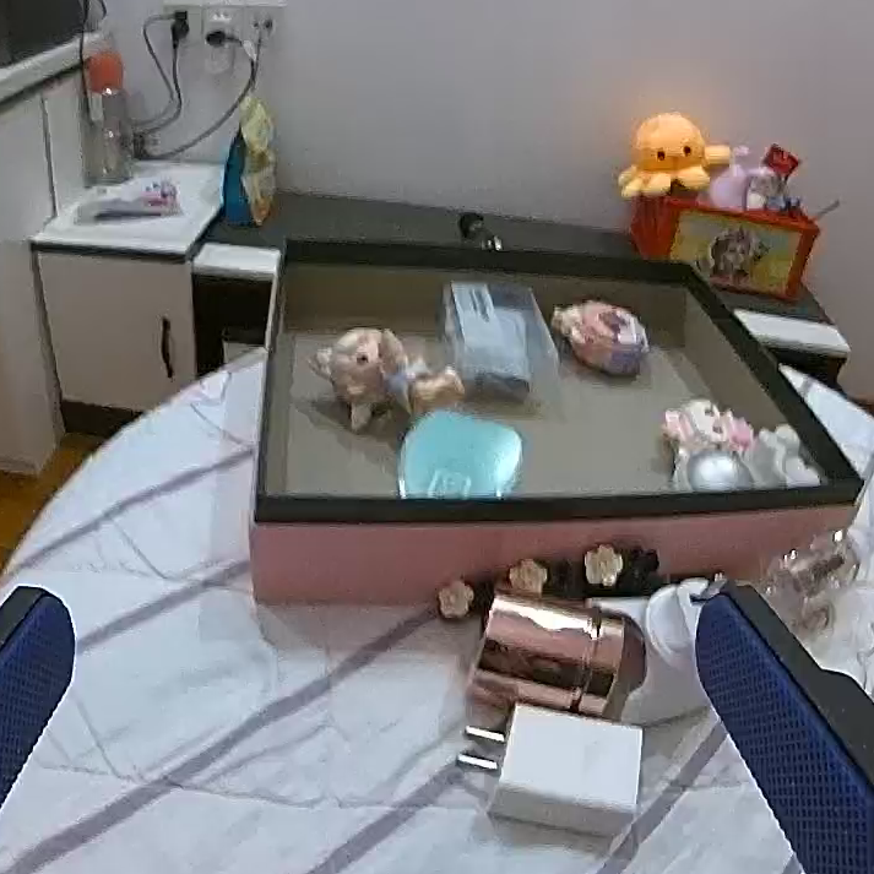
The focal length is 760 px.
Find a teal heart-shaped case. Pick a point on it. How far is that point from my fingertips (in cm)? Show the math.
Where the fingertips would meet: at (375, 570), depth ≈ 13.1 cm
Teal heart-shaped case: at (461, 459), depth ≈ 33.4 cm
Ahead = object depth - fingertip depth = 33.4 - 13.1 = 20.3 cm
Right of the fingertips ≈ 3.8 cm
Down from the fingertips ≈ 0.3 cm
Distance = √(ahead² + right² + down²) = √(20.3² + 3.8² + 0.3²) = 20.7 cm
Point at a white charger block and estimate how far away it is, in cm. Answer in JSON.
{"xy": [571, 767], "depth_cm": 22.5}
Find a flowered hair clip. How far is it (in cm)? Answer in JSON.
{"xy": [551, 575], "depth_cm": 29.6}
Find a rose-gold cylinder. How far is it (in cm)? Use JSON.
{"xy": [557, 655], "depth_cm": 25.3}
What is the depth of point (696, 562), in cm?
31.3
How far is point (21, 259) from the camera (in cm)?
120.8
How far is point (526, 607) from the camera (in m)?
0.265
